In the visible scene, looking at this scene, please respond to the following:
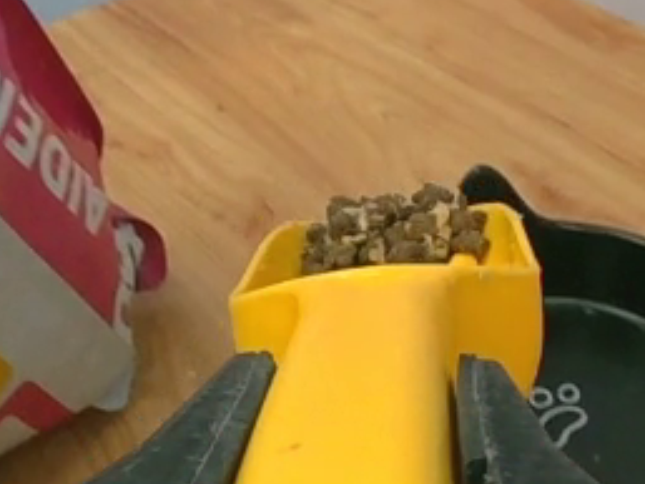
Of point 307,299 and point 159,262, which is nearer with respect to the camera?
point 307,299

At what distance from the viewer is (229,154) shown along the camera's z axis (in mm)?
538

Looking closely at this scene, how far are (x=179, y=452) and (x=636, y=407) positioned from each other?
249 mm

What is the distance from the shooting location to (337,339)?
0.454 feet

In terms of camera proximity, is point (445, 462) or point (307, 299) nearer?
point (445, 462)

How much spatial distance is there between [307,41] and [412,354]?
512mm

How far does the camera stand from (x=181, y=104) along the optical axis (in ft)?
1.925

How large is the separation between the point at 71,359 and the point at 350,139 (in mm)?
217

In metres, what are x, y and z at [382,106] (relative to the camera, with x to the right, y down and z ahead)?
(0.032, -0.069, 0.552)

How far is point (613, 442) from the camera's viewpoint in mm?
318

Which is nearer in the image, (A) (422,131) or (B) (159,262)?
(B) (159,262)

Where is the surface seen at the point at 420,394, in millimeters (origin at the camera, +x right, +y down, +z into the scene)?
(11, 17, 117)

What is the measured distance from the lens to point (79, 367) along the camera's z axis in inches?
14.31

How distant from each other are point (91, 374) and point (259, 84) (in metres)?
0.260

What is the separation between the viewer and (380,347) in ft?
0.437

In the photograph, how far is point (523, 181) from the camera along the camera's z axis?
478 mm

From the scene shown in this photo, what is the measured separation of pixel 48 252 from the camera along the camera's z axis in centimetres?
33.5
